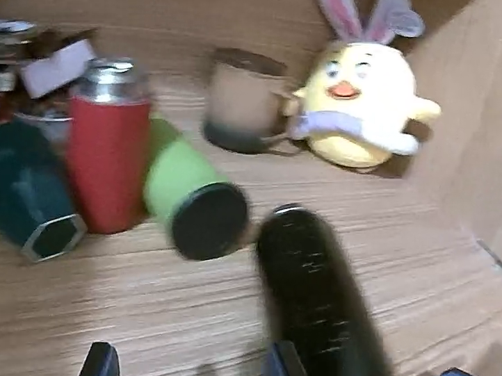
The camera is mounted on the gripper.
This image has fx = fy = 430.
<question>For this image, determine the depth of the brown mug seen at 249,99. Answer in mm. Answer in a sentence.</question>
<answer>The distance between the lens and the brown mug seen at 249,99 is 472 millimetres.</answer>
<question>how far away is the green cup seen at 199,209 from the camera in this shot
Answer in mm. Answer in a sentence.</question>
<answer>Relative to the camera, the green cup seen at 199,209 sits at a depth of 296 millimetres.</answer>
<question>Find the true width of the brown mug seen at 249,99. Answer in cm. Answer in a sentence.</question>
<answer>The true width of the brown mug seen at 249,99 is 9.6 centimetres.</answer>
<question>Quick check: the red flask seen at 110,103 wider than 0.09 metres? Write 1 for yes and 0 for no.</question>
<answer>0</answer>
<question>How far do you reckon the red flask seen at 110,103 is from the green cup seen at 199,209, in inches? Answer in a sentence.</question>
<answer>The Euclidean distance from the red flask seen at 110,103 to the green cup seen at 199,209 measures 3.7 inches.</answer>
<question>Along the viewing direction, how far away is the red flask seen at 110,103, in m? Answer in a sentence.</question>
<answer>In camera coordinates, the red flask seen at 110,103 has a depth of 0.268 metres.</answer>
